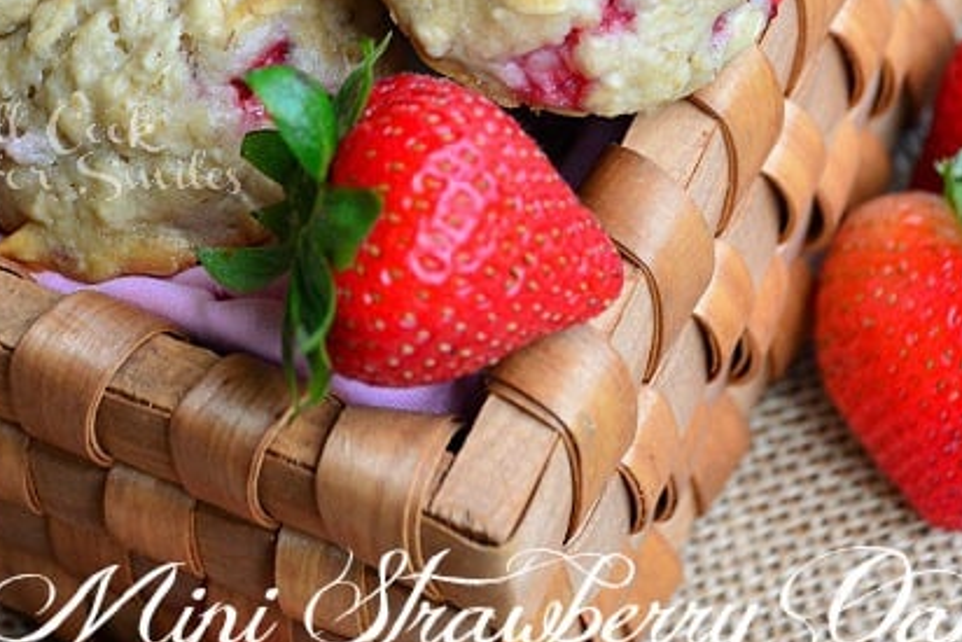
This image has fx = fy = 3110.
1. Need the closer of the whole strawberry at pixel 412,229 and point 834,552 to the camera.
The whole strawberry at pixel 412,229.
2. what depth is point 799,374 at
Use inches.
17.1 in.
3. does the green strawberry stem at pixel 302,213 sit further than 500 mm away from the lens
Nope.
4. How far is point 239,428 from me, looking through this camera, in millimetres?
325 mm.
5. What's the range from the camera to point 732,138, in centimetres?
35.3 cm.
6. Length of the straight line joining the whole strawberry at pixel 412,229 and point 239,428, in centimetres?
3.2 cm.
